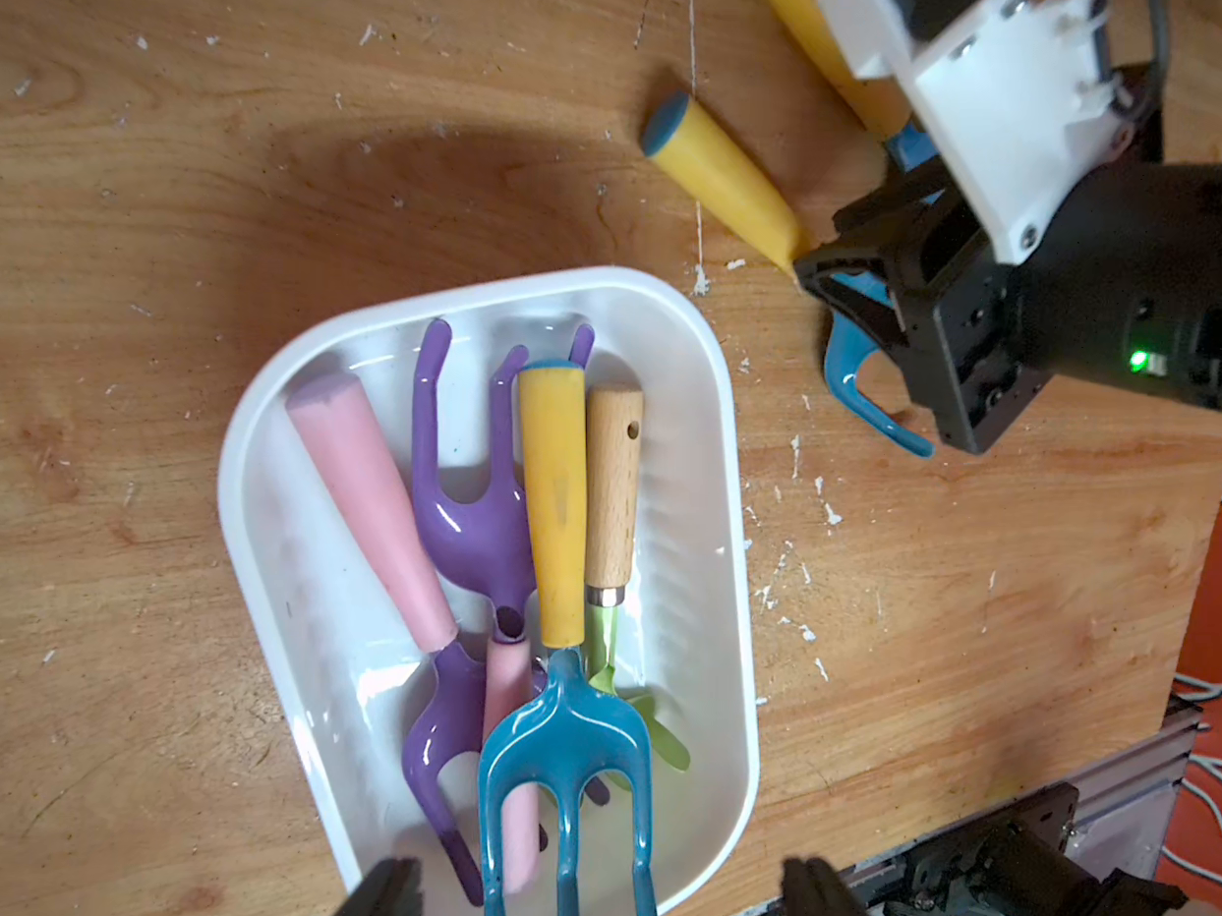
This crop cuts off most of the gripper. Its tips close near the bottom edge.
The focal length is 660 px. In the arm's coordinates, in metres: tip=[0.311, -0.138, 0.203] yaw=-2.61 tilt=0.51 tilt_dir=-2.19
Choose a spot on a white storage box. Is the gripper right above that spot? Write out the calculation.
White storage box: at (349, 666)
Spot straight below the gripper: (379, 551)
Error right in the picture ≈ -0.013 m
Error up in the picture ≈ -0.048 m
Picture right, in the arm's axes = (cos(yaw), sin(yaw)) = (cos(-2.61), sin(-2.61)) = (-0.862, -0.507)
Picture up, in the arm's axes = (-sin(yaw), cos(yaw)) = (0.507, -0.862)
Move = error right × picture right + error up × picture up = -0.013 × (-0.862, -0.507) + (-0.048) × (0.507, -0.862) = (-0.013, 0.048) m
Target = tip + move = (0.311, -0.138) + (-0.013, 0.048) = (0.298, -0.090) m
Distance to move = √((-0.013)² + 0.048²) = 0.050 m
Lined up (within 0.02 m)? 0.050 ≥ 0.02, so no
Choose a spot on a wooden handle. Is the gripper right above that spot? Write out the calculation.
Wooden handle: at (617, 404)
Spot straight below the gripper: (379, 551)
Error right in the picture ≈ 0.093 m
Error up in the picture ≈ 0.045 m
Picture right, in the arm's axes = (cos(yaw), sin(yaw)) = (cos(-2.61), sin(-2.61)) = (-0.862, -0.507)
Picture up, in the arm's axes = (-sin(yaw), cos(yaw)) = (0.507, -0.862)
Move = error right × picture right + error up × picture up = 0.093 × (-0.862, -0.507) + 0.045 × (0.507, -0.862) = (-0.057, -0.086) m
Target = tip + move = (0.311, -0.138) + (-0.057, -0.086) = (0.254, -0.224) m
Distance to move = √((-0.057)² + (-0.086)²) = 0.103 m
Lined up (within 0.02 m)? 0.103 ≥ 0.02, so no
